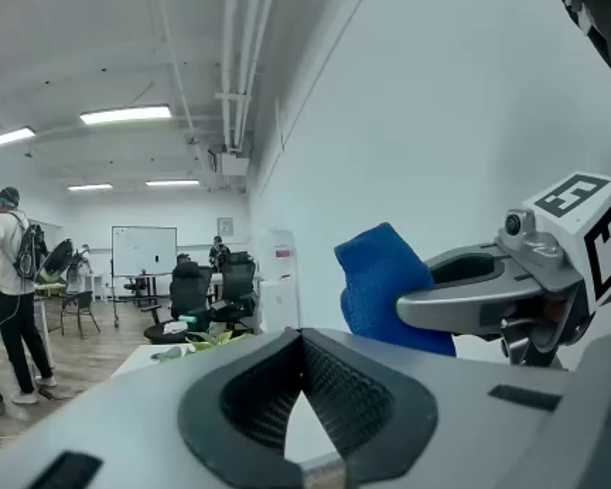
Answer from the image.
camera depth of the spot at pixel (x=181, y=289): 2073 mm.
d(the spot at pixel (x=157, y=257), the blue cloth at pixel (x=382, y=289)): 4299 mm.
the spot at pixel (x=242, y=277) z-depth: 2693 mm.
